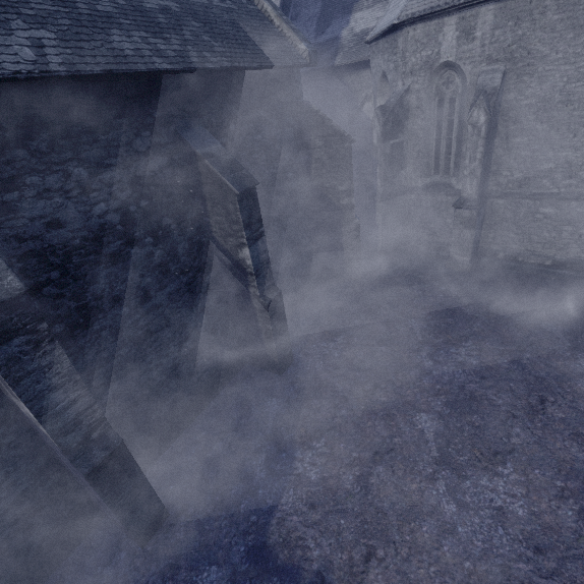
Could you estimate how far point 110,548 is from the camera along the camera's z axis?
5.67 meters

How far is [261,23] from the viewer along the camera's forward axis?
806 centimetres

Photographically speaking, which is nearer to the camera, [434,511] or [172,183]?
[434,511]

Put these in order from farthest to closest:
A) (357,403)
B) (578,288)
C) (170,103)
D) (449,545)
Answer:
(578,288) > (357,403) > (170,103) > (449,545)

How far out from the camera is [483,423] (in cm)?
658

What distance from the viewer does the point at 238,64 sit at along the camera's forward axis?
650 cm

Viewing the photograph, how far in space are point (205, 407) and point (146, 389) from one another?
1.93 meters

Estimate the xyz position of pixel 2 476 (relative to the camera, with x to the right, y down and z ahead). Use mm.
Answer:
(-4112, 2618, 4640)

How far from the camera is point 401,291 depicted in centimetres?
1103

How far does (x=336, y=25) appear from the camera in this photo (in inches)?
641

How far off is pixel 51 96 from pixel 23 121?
1.78 feet

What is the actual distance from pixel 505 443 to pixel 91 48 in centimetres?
940

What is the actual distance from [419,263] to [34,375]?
1193 centimetres

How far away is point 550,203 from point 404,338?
6.25m

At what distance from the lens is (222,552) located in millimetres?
5364

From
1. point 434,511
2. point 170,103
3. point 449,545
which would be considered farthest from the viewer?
point 170,103

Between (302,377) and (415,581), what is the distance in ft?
14.3

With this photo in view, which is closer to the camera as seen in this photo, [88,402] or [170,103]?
[88,402]

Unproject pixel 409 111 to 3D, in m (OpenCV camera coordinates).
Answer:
(4.12, -6.34, 11.32)

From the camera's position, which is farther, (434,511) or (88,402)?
(434,511)

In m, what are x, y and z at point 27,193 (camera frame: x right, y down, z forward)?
(-3.57, -1.33, 4.35)

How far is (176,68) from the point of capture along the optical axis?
17.6ft

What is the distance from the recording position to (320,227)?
1101 cm
